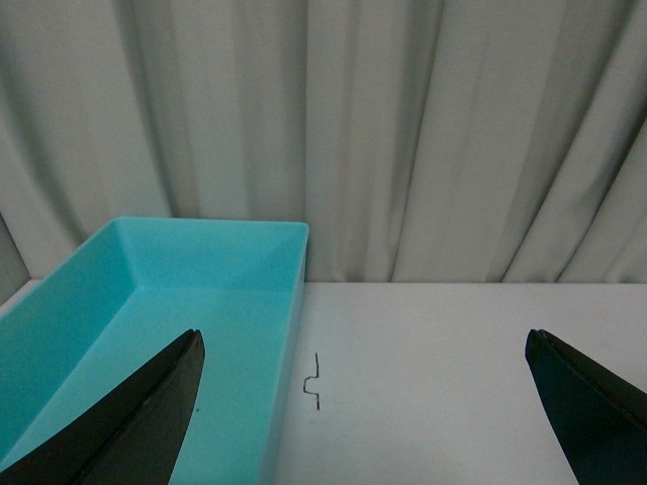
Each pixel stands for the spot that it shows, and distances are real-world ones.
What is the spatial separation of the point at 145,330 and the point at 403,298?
0.321 m

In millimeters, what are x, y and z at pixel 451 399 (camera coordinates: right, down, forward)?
(127, 150, 398)

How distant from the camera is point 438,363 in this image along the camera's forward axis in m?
0.438

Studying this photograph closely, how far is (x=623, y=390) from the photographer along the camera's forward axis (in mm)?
77

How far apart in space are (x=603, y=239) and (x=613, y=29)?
0.831ft

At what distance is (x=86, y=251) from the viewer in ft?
1.430

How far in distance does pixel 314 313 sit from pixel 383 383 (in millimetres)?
129

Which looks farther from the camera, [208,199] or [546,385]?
[208,199]

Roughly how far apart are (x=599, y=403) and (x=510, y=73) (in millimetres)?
393

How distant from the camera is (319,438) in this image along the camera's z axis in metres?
0.359

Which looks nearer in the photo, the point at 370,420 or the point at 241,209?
the point at 370,420

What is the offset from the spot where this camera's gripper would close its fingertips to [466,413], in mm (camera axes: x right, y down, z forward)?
(129, 137, 283)

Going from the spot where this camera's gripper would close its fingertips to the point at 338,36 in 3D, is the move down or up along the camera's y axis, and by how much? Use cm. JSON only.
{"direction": "up", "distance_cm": 21.9}

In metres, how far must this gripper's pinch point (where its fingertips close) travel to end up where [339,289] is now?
0.445

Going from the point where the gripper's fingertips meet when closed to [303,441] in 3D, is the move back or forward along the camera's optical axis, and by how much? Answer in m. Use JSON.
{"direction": "forward", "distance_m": 0.254}

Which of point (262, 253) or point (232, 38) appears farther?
point (262, 253)

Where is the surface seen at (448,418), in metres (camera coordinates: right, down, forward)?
(0.118, 0.161, 0.379)

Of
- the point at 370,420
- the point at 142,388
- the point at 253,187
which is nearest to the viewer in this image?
the point at 142,388

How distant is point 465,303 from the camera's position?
0.526 meters

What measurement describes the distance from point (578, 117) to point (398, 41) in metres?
0.224

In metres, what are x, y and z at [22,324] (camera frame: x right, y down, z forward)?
(-0.267, 0.068, 0.355)

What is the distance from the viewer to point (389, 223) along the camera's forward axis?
0.505 meters

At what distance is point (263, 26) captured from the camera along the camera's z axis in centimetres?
38.1

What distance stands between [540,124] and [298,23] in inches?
10.98

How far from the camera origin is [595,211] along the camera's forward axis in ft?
1.664

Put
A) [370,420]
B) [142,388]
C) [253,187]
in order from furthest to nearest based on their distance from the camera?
[253,187]
[370,420]
[142,388]

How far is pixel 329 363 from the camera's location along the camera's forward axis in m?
0.433
